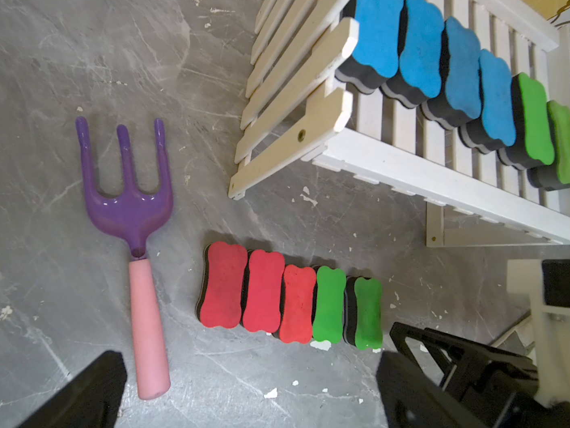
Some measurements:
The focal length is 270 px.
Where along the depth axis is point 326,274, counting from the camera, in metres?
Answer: approx. 0.296 metres
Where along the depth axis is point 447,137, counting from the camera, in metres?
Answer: approx. 0.236 metres
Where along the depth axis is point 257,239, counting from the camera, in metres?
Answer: approx. 0.283 metres
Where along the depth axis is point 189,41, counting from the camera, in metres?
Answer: approx. 0.275 metres
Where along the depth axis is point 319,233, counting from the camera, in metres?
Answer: approx. 0.322 metres
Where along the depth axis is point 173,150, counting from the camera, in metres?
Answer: approx. 0.252 metres
